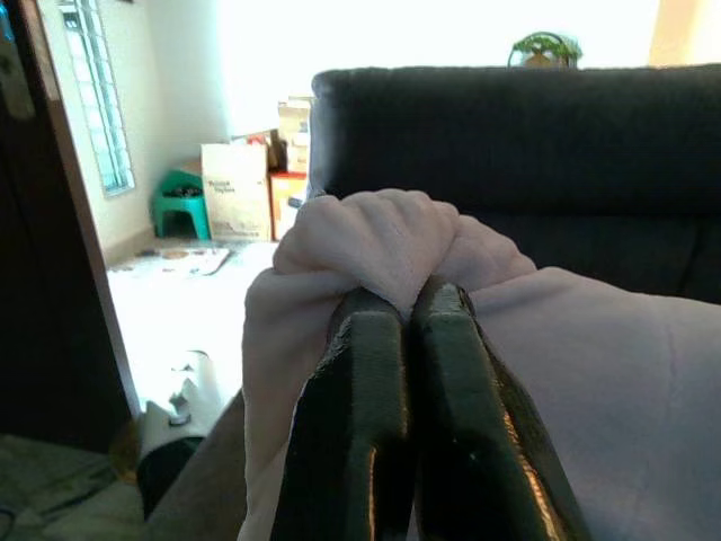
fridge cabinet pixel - Not in view
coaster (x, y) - Not in this picture
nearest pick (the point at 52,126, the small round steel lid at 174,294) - Small round steel lid not visible
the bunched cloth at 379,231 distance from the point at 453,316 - 1.3 inches
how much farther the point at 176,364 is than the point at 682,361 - 35.8 inches
